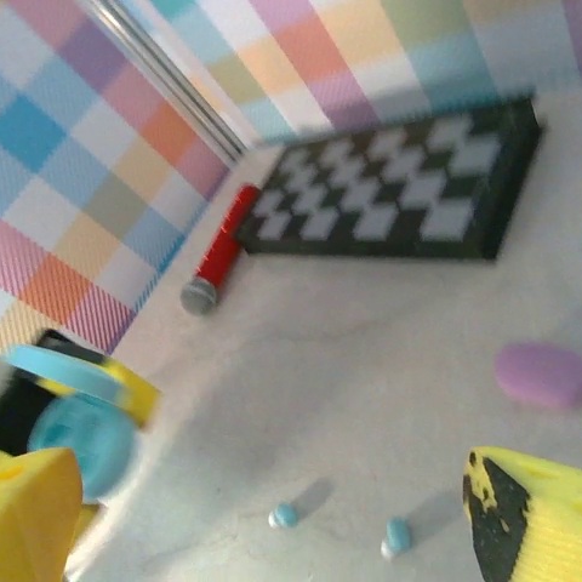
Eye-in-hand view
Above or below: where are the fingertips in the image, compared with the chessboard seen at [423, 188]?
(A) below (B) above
(A) below
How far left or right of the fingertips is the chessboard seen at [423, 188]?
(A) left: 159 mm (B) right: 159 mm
(B) right: 159 mm
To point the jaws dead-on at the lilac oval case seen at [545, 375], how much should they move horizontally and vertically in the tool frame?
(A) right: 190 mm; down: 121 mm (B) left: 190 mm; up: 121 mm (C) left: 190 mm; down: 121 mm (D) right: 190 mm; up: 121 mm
(A) right: 190 mm; down: 121 mm
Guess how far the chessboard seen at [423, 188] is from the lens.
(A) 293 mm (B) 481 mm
(B) 481 mm
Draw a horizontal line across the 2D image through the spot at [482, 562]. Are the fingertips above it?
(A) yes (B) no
(A) yes
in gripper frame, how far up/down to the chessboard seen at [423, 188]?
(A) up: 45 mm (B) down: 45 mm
(B) down: 45 mm
